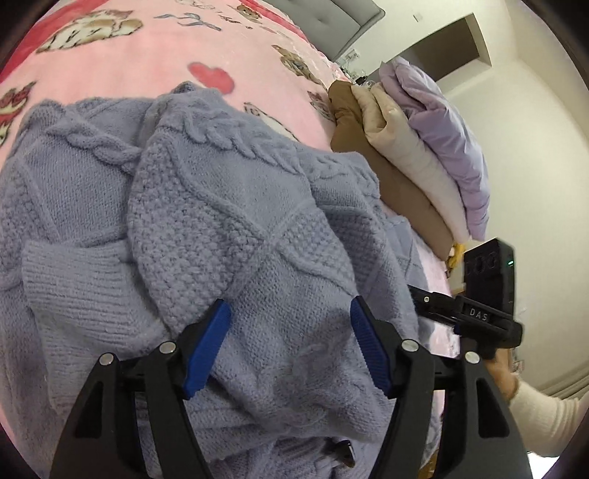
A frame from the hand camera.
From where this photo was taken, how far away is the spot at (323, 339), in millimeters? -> 114 mm, roughly.
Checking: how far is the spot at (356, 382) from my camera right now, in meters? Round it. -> The camera is 0.10 m from the spot at (356, 382).
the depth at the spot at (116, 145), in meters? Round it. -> 0.10 m from the camera.
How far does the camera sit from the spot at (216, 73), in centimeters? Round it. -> Close to 24 cm.
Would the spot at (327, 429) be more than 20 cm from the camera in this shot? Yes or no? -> no
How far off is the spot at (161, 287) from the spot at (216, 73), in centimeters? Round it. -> It comes to 31 cm.
